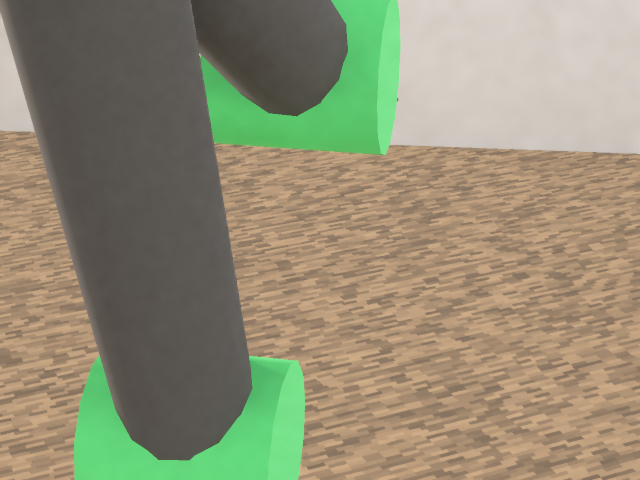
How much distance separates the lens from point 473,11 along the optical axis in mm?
3601

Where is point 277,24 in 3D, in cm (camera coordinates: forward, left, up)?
(54.8, 1.7, 8.9)

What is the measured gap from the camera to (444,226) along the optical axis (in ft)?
10.841

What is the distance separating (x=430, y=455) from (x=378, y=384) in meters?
0.257

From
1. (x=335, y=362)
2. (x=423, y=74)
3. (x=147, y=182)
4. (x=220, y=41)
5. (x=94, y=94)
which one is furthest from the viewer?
(x=423, y=74)

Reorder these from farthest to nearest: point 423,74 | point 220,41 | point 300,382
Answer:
point 423,74 → point 300,382 → point 220,41

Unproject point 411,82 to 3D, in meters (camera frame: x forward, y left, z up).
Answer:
(3.707, -0.255, 0.439)

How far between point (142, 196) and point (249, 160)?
323.5cm

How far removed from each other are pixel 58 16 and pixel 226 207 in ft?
9.852

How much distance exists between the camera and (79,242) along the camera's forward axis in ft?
1.616

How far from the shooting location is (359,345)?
2783mm

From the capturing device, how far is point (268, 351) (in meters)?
2.762

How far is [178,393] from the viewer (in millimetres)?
545

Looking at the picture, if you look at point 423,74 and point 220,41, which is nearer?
point 220,41

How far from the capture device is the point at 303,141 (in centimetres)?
66.5

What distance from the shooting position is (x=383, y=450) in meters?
2.442

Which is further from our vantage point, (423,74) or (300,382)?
(423,74)

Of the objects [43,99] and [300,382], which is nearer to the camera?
[43,99]

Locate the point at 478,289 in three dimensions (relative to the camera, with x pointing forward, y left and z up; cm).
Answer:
(300.5, -35.8, -11.2)

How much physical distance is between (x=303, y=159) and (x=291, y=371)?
310.6cm

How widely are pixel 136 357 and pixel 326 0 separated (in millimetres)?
185

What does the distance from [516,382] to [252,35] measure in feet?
7.152

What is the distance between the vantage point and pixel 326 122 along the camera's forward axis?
649 mm
